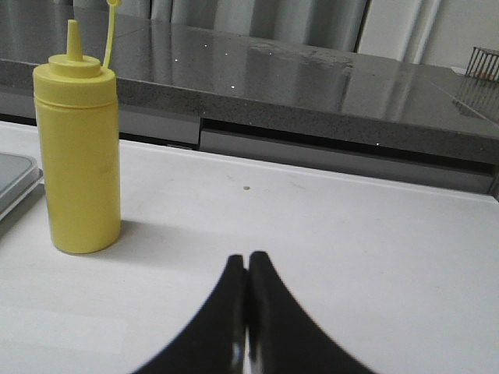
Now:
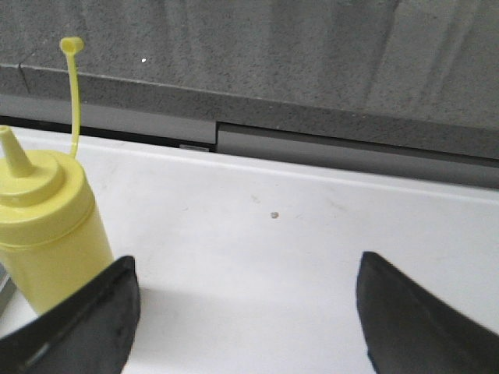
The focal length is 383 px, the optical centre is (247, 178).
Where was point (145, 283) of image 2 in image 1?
[137, 219]
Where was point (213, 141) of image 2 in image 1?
[196, 141]
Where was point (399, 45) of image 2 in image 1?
[346, 84]
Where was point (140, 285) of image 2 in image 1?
[132, 220]
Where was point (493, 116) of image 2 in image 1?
[416, 120]
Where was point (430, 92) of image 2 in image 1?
[369, 106]
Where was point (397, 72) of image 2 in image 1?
[343, 95]
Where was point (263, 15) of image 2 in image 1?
[239, 62]
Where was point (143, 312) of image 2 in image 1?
[134, 235]
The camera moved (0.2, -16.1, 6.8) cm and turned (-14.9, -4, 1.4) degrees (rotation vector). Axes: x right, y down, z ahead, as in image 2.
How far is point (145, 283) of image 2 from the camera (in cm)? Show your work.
In image 1: (137, 219)
Lens distortion: small
Corrected for the turn = (137, 219) rotated by (14.9, 4, -1.4) degrees = (165, 121)
Shift in y = 121 − 283 = -162 px
Pixels from centre = 121 − 178 = -57 px
Depth = (focal length × move down − pixels from centre × move ahead) / shift = (383 × (-16.1) − (-57) × 6.8) / (-162) = (-6166.3 − (-387.6)) / (-162) = -5778.7 / (-162) = 35.7 cm
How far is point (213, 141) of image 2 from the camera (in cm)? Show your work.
In image 1: (196, 141)
Lens distortion: small
Corrected for the turn = (196, 141) rotated by (14.9, 4, -1.4) degrees = (219, 37)
Shift in y = 37 − 141 = -104 px
Pixels from centre = 37 − 178 = -141 px
Depth = (focal length × move down − pixels from centre × move ahead) / shift = (383 × (-16.1) − (-141) × 6.8) / (-104) = (-6166.3 − (-958.8)) / (-104) = -5207.5 / (-104) = 50.1 cm
